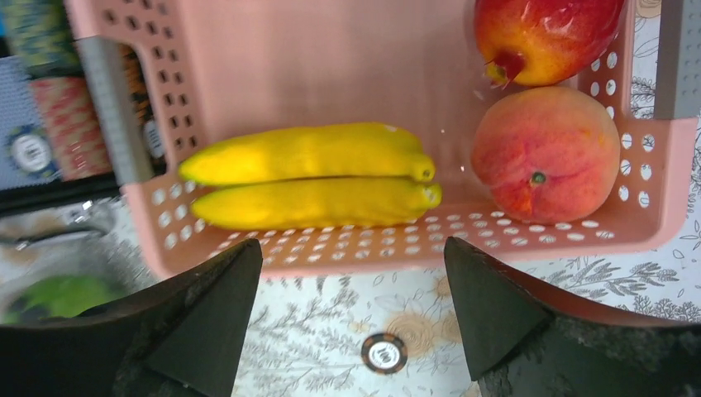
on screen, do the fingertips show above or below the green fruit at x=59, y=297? Above
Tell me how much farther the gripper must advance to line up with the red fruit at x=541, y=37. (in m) 0.091m
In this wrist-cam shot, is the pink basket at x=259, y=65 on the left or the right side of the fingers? Left
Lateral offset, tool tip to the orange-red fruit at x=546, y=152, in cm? 9.9cm right
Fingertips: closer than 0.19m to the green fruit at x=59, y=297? No
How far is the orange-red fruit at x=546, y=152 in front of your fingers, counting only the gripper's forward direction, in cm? 5.4cm
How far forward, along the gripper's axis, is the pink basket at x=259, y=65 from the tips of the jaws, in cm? 16.1cm
